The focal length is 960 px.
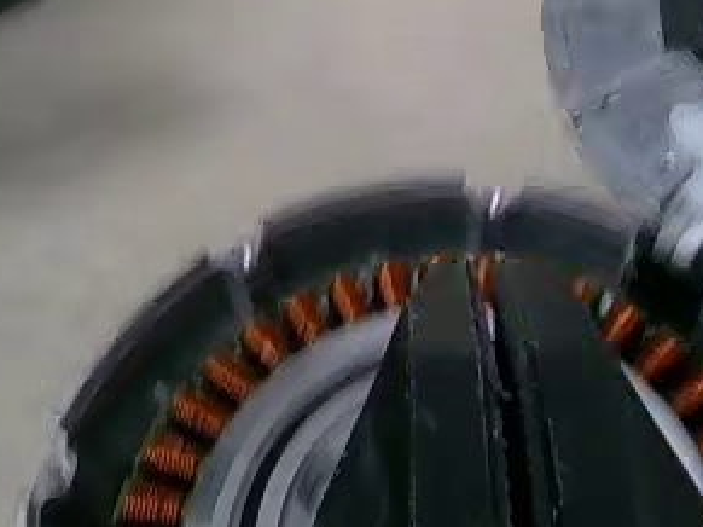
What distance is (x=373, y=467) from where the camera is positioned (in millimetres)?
72

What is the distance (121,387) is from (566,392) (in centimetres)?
6.2

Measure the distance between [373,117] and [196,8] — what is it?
46 mm

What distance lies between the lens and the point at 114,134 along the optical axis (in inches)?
6.71

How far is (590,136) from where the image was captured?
0.405 ft

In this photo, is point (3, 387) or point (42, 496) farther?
point (3, 387)

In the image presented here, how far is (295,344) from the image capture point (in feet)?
0.403

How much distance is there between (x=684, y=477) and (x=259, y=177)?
0.101 meters

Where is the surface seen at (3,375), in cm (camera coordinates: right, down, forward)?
(-5.2, 1.7, 15.0)

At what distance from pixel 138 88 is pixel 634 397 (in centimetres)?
12.3

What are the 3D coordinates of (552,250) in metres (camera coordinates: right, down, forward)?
(0.026, -0.002, 0.124)

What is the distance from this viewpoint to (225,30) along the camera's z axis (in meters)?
0.177

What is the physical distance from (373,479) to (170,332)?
0.057 m

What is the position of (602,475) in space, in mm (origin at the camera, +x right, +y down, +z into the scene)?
(17, 14, 68)

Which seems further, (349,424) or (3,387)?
(3,387)

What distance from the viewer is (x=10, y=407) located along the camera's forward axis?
0.147 meters

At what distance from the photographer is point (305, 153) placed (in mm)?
160

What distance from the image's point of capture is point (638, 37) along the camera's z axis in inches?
5.04

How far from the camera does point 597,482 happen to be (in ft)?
0.220

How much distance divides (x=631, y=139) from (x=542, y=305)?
0.151 ft
